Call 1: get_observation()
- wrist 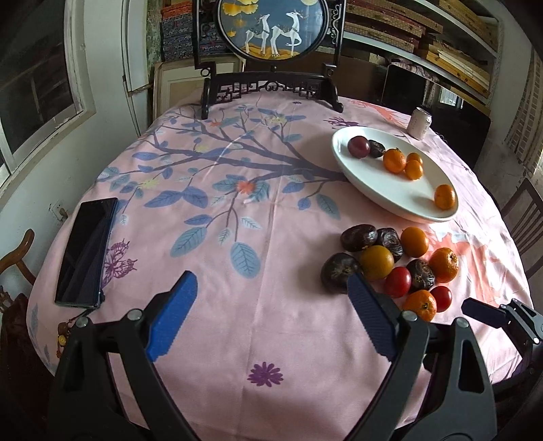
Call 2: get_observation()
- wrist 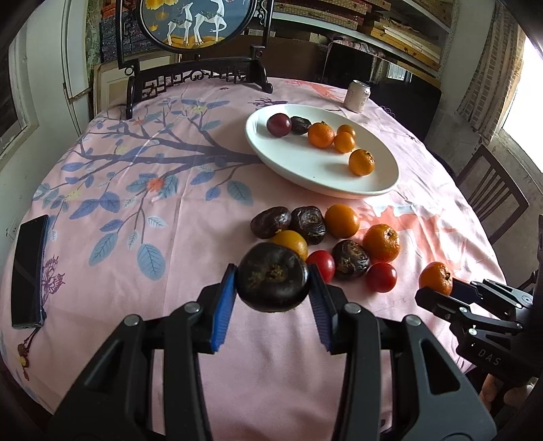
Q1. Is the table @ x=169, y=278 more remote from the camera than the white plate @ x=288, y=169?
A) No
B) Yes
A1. A

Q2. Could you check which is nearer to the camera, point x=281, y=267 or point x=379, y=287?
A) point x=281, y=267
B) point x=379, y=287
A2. A

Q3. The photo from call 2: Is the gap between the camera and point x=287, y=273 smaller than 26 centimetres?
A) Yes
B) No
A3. A

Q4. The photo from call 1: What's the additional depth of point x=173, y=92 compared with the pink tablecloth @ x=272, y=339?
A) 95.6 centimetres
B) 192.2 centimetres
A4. A

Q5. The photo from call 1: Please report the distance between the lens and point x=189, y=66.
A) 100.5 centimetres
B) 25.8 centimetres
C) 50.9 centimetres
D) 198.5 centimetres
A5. A

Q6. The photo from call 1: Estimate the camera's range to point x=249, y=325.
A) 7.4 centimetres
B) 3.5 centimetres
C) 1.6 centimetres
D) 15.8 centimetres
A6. D

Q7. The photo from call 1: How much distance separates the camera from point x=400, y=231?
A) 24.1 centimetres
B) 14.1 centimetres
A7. A

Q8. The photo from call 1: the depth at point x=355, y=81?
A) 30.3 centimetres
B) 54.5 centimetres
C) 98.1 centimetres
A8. C

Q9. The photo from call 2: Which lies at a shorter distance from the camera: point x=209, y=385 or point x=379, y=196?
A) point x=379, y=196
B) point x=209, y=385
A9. B

